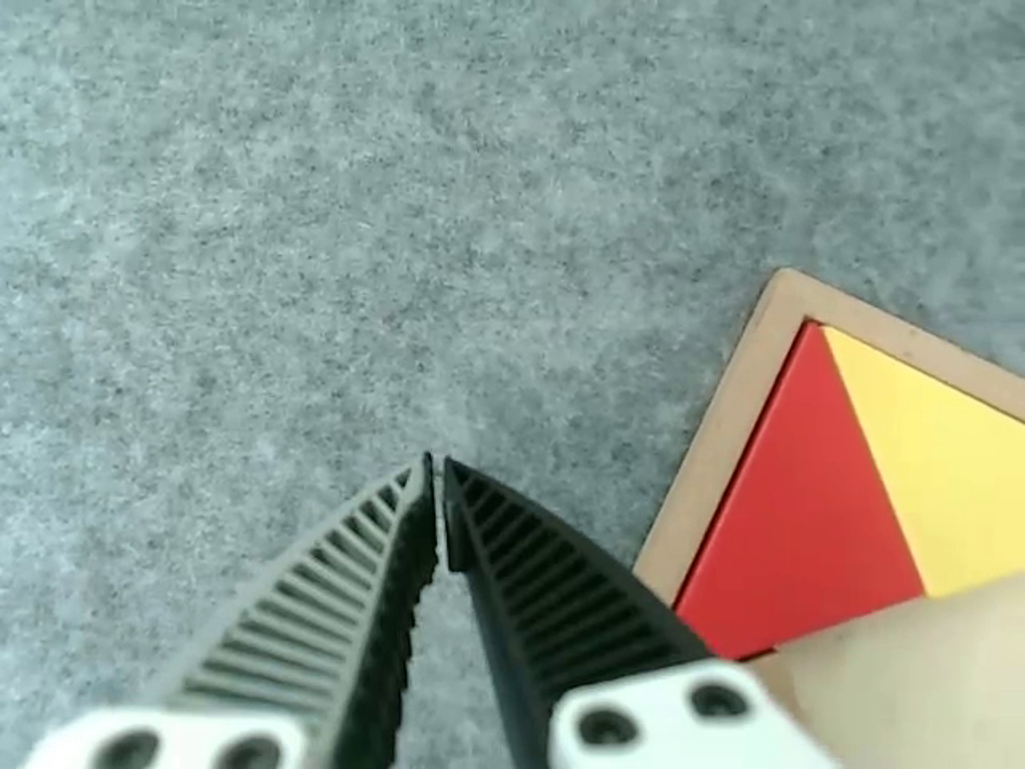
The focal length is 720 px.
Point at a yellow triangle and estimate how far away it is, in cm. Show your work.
Location: (948, 452)
Edges: (877, 467), (1007, 416)
Apparent size = √((1007 - 877)² + (467 - 416)²) = 140 px
True size ≈ 3.5 cm
Depth = focal length · true size / apparent size = 720 · 3.5 / 140 = 18.0 cm
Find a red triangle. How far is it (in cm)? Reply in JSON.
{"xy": [803, 553], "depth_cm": 16.8}
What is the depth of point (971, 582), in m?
0.167
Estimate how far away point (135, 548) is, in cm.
17.5
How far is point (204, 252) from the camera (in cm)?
18.8
